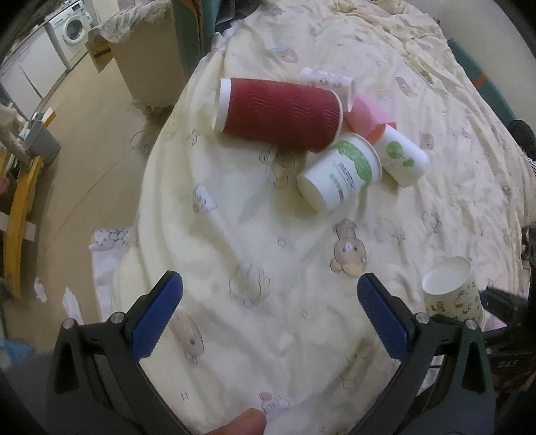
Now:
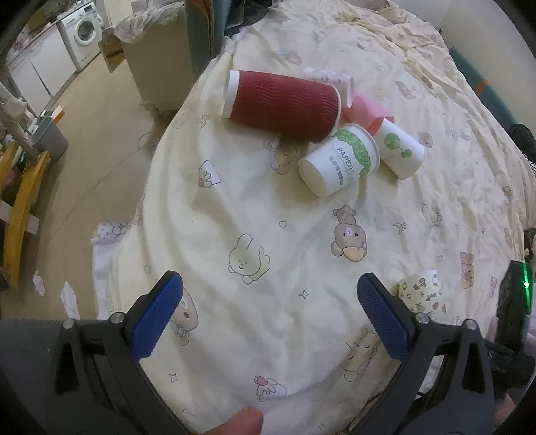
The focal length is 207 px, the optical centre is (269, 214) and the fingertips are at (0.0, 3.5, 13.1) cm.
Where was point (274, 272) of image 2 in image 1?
[275, 293]
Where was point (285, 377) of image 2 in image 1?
[288, 391]
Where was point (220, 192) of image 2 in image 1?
[216, 220]
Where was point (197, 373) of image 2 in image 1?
[206, 391]
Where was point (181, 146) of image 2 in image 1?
[173, 163]
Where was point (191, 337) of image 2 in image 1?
[199, 362]
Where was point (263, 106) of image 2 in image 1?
[258, 117]
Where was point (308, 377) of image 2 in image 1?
[309, 389]
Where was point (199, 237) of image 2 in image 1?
[198, 264]
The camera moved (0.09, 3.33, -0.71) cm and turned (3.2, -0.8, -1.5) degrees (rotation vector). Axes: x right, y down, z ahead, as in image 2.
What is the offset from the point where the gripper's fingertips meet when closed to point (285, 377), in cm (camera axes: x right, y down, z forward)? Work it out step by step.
In image 1: (288, 391)
Lens distortion: too large to triangulate
Depth by eye ≈ 13.9 cm
Right of the camera ≈ 1.4 cm
Down from the camera ≈ 14.3 cm
From the fingertips = (right, down, depth) − fingertips = (1.4, 14.3, 13.9) − (0.0, 3.5, 13.1) = (1.4, 10.8, 0.8) cm
Between the fingers? no
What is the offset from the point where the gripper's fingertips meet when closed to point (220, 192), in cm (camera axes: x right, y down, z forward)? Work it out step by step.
In image 1: (216, 220)
Lens distortion: small
With the camera's turn undone = (216, 220) rotated by (-3.2, 0.8, 1.5) degrees = (219, 230)
Disparity in y = 230 − 192 = 38 px
Pixels from centre = 230 − 214 = 16 px
Depth = (focal length × move down − pixels from centre × move ahead) / disparity = (207 × 3.33 − 16 × (-0.71)) / 38 = (689.31 − (-11.36)) / 38 = 700.67 / 38 = 18.4 cm
Right of the camera ≈ -4.5 cm
Down from the camera ≈ -2.0 cm
From the fingertips = (right, down, depth) − fingertips = (-4.5, -2.0, 18.4) − (0.0, 3.5, 13.1) = (-4.5, -5.5, 5.3) cm
Between the fingers? no
